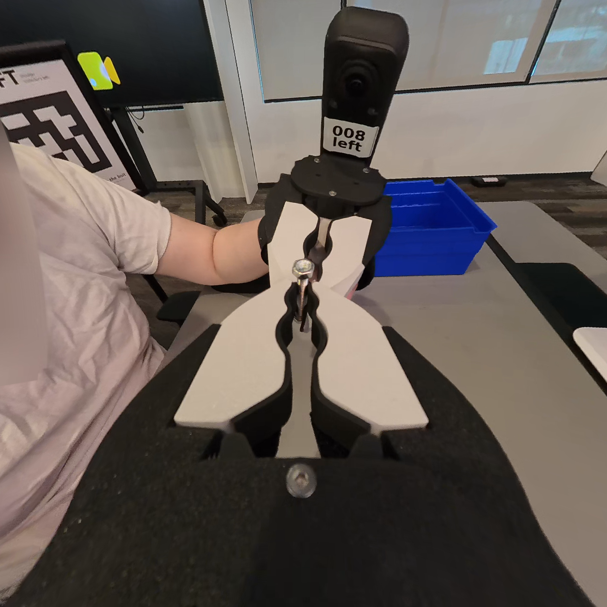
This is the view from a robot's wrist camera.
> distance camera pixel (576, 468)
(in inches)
The depth is 9.9 inches.
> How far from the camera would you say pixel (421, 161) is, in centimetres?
Maybe 255.2 centimetres.
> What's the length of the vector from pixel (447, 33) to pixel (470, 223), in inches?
About 103.5 inches apart.
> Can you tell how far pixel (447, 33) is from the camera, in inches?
About 78.2 inches.
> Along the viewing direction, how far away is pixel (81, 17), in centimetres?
The depth is 109.7 centimetres.
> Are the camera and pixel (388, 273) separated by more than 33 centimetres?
yes
